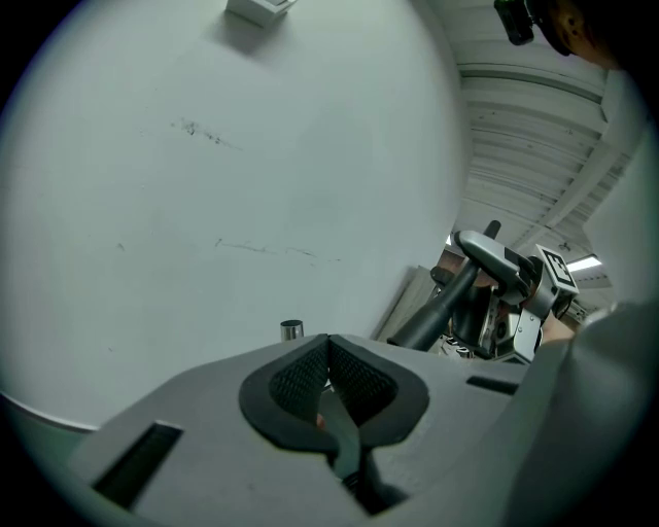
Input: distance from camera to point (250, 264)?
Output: 10.9 inches.
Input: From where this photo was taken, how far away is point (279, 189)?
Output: 10.1 inches.
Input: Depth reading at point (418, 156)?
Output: 19.6 inches.
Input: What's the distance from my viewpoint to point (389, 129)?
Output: 13.9 inches.
